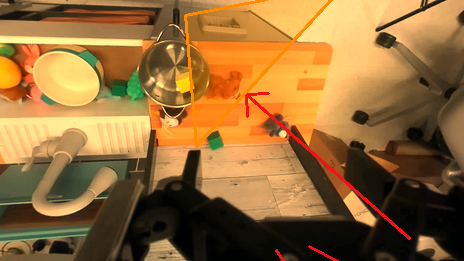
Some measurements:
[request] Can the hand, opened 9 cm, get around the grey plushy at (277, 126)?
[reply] Yes.
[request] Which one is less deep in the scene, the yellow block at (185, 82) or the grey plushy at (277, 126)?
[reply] The yellow block.
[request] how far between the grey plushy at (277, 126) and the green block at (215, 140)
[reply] 15.2 cm.
